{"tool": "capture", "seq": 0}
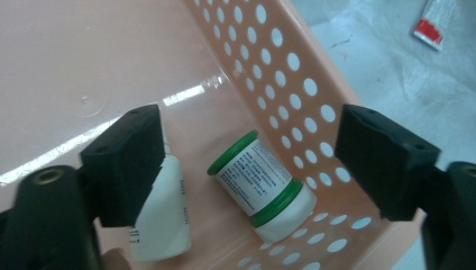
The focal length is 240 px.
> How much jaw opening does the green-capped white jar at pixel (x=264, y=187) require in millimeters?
Around 33 mm
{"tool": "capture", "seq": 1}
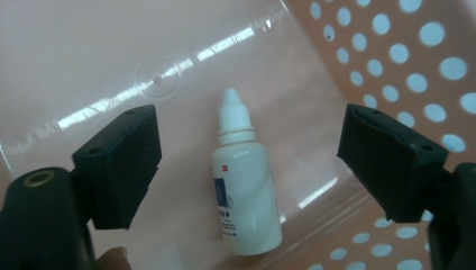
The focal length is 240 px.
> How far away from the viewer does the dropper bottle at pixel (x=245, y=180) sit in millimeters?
Around 119 mm
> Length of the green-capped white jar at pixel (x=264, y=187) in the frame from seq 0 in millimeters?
Around 55 mm
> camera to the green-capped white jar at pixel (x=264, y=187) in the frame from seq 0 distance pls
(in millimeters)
Around 129 mm
